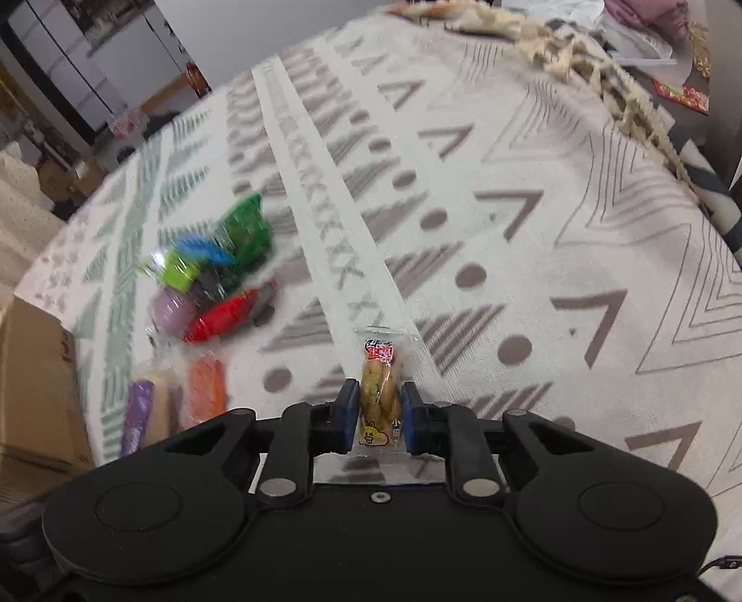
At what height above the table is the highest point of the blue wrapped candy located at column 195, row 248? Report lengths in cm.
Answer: It reaches 5.4 cm.
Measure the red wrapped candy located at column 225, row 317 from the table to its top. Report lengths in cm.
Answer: It's 2.1 cm tall.
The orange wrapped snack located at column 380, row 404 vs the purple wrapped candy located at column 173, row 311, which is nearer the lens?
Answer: The orange wrapped snack is closer.
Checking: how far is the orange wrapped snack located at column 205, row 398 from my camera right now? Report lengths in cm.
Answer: Depth: 18.7 cm.
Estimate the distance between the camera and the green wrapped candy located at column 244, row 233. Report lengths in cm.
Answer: 21.8 cm, roughly.
